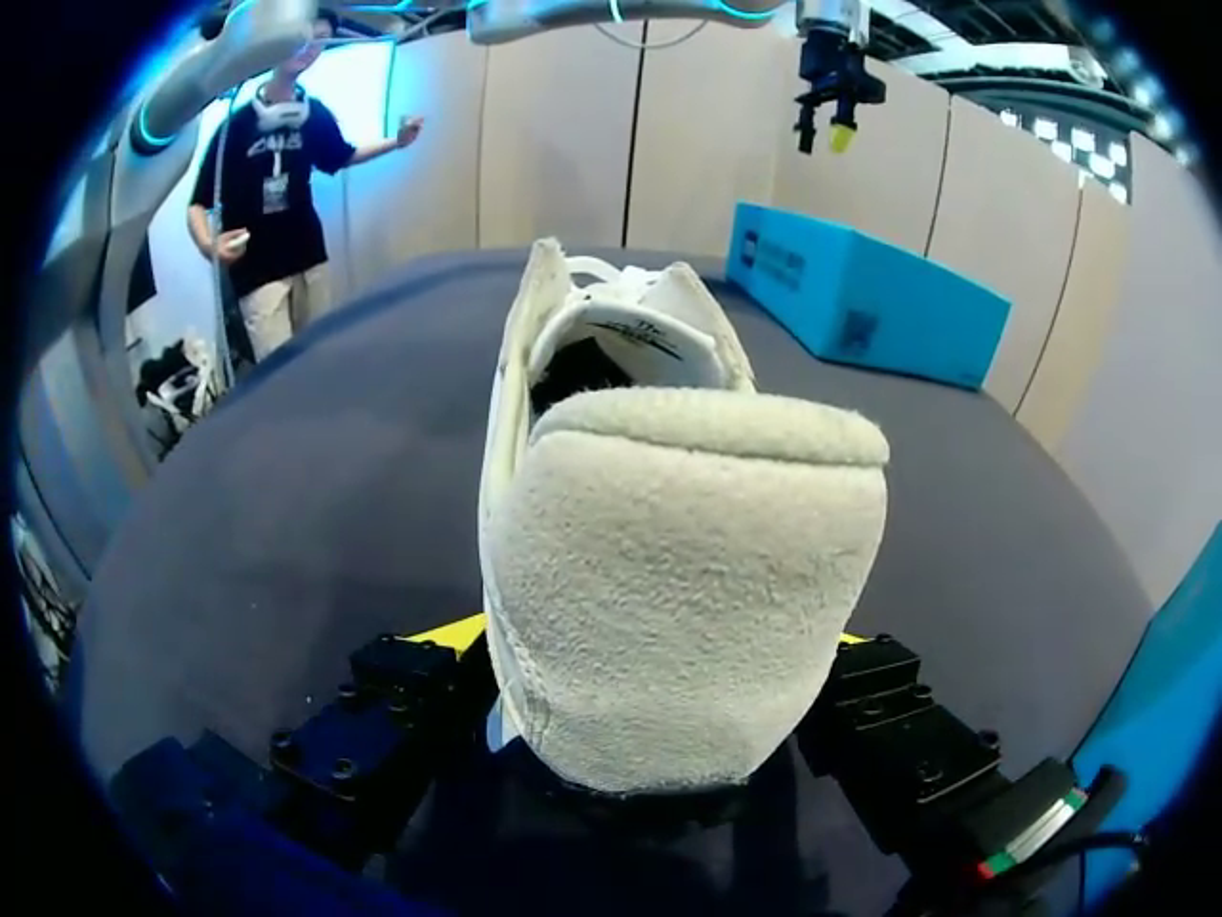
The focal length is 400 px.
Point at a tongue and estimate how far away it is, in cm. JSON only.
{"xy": [652, 344], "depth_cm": 10.7}
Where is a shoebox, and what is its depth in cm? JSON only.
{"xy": [863, 300], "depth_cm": 32.9}
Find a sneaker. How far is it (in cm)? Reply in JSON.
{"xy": [680, 524], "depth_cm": 5.4}
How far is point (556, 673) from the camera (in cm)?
6.0
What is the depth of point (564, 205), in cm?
139.5
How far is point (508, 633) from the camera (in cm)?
6.2
